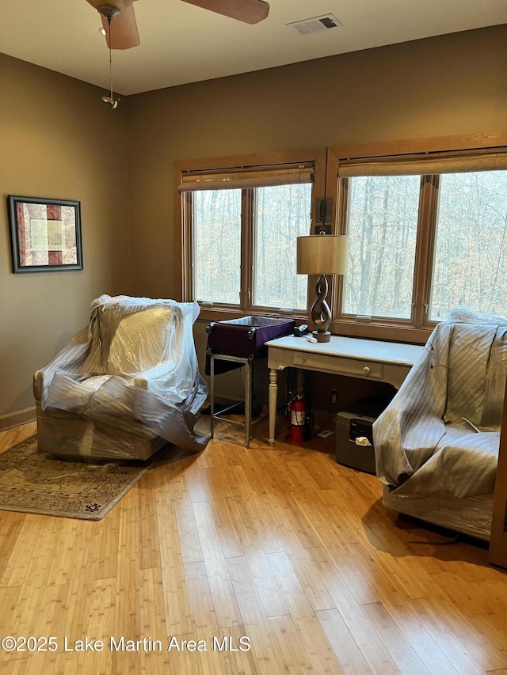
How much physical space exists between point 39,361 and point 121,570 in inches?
92.7

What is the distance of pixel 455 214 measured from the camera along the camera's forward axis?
3.30 meters

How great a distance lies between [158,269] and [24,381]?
1509 mm

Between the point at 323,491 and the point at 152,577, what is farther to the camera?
the point at 323,491

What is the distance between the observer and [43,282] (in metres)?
4.02

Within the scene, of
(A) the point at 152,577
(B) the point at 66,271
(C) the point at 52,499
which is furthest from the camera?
(B) the point at 66,271

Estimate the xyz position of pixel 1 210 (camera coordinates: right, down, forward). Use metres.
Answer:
(-1.85, -0.94, 3.67)

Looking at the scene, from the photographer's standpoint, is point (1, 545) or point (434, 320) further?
point (434, 320)

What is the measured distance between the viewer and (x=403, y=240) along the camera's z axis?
3.50m

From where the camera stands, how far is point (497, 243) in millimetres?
3180

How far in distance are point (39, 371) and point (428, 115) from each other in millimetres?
3044

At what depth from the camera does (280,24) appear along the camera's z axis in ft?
10.0

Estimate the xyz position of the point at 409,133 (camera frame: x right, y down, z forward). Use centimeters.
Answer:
(104, -136, 333)

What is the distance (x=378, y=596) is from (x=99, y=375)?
7.80 feet

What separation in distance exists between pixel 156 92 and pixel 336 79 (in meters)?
1.68

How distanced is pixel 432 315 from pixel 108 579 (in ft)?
8.46

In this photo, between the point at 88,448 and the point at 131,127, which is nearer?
the point at 88,448

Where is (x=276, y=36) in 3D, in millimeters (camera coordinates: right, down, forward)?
(146, -1944, 3229)

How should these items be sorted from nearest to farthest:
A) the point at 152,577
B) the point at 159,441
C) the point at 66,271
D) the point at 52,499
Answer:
the point at 152,577
the point at 52,499
the point at 159,441
the point at 66,271

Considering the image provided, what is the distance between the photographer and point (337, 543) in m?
2.43

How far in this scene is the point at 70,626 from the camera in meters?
1.88

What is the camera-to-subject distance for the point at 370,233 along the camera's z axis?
11.9 feet

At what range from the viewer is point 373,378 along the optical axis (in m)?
3.12
